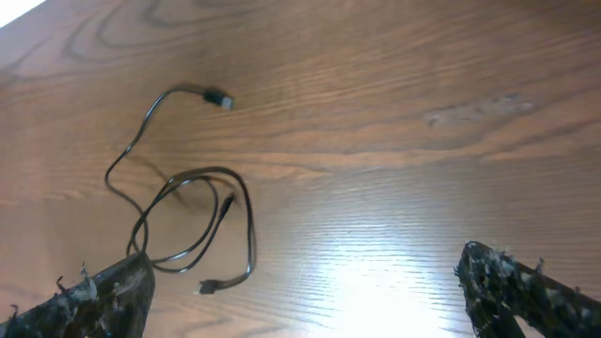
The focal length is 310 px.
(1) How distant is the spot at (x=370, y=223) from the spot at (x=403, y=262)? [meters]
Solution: 0.049 m
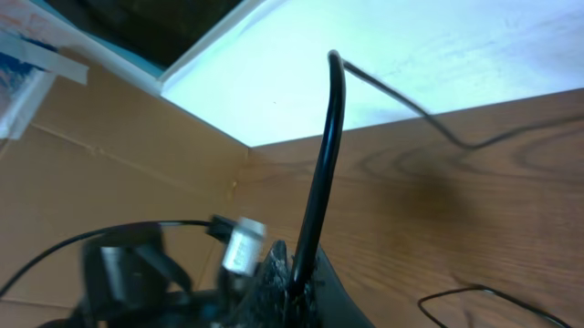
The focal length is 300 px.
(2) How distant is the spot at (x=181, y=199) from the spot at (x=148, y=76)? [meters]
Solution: 0.381 m
